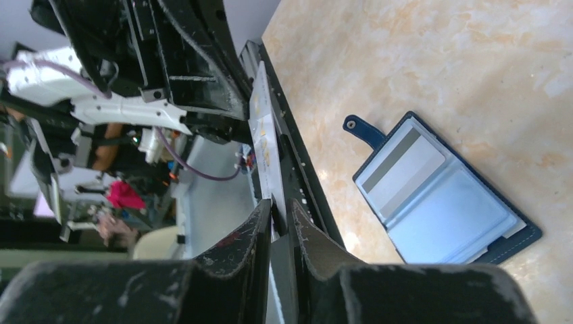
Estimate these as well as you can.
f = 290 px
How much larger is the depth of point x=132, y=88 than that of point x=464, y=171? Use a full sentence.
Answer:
Point x=132, y=88 sits deeper in the scene than point x=464, y=171, by 9.1 centimeters.
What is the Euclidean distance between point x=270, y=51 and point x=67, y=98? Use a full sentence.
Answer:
Point x=270, y=51 and point x=67, y=98 are 38.5 centimeters apart.
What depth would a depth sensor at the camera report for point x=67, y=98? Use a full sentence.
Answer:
The depth at point x=67, y=98 is 46.7 centimeters.
